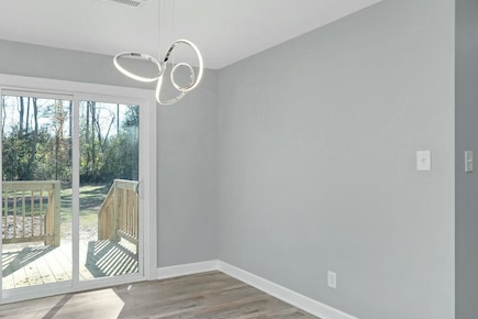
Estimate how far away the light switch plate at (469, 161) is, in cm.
231.2
